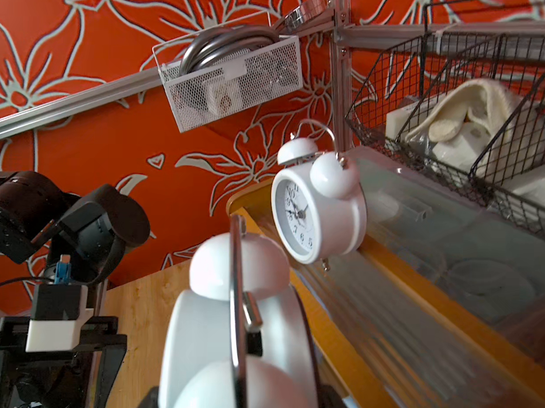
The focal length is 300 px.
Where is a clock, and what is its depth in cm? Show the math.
Pixel: (316, 190)
Edge pixels: (302, 138), (330, 255)
Apparent span = √((330 − 302)² + (255 − 138)²) = 120 px
Actual span ≈ 9.6 cm
Depth = focal length × actual span ÷ apparent span = 300 × 9.6 ÷ 120 = 24.0 cm
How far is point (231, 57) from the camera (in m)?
0.507
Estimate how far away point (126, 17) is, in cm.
57.1
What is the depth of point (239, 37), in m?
0.490
